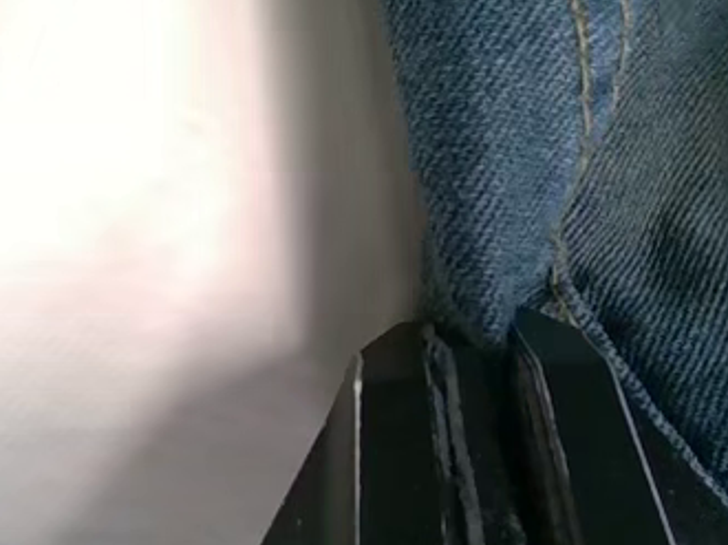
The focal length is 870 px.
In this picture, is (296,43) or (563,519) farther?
(296,43)

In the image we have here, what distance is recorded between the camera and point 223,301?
0.091 metres

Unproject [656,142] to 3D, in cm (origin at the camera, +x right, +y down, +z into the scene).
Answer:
(3.6, -1.6, 10.3)

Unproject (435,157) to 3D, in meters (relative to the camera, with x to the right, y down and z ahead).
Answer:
(0.007, -0.011, 0.082)

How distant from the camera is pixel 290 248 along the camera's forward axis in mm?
95

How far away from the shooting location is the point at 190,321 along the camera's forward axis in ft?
0.292

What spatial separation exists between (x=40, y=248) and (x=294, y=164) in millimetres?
28

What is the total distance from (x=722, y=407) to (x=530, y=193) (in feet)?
0.104

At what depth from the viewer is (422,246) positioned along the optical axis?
94mm

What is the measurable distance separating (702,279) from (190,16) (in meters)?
0.063

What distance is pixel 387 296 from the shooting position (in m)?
0.098

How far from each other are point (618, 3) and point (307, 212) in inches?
1.58

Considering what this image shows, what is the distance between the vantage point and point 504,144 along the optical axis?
0.267 ft

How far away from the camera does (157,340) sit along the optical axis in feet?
0.286

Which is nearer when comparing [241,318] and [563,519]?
[563,519]

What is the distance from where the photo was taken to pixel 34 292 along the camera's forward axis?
80mm

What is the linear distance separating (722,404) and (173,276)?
5.9 cm

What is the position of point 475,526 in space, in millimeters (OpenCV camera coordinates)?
(8, 19, 63)

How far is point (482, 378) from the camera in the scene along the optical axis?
77mm
